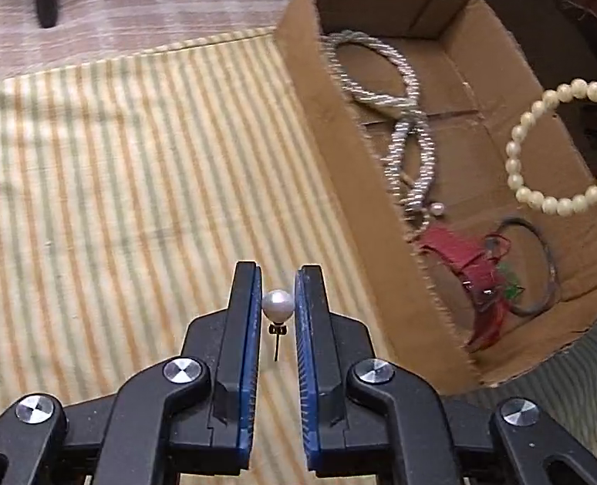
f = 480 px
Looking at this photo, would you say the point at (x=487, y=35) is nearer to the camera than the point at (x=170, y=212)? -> no
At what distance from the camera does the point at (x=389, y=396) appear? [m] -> 0.078 meters
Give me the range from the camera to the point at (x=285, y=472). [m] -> 0.214 meters
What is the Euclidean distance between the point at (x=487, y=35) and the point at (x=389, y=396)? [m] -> 0.338 meters
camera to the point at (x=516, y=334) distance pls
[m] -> 0.288 meters
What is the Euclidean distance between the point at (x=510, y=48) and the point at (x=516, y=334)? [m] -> 0.208 meters
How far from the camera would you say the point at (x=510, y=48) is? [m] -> 0.315 meters
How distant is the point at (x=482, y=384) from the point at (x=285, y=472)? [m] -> 0.101 meters
